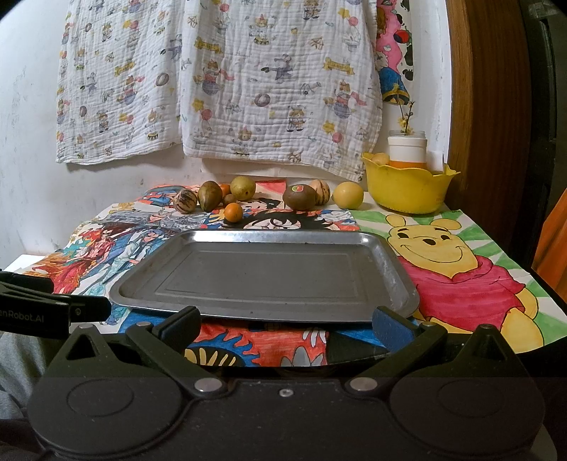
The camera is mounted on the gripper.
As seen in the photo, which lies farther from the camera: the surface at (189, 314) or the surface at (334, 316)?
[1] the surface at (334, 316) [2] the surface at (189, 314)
1
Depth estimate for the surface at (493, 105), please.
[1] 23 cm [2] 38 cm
2
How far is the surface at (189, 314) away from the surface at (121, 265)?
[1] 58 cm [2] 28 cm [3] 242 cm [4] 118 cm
2
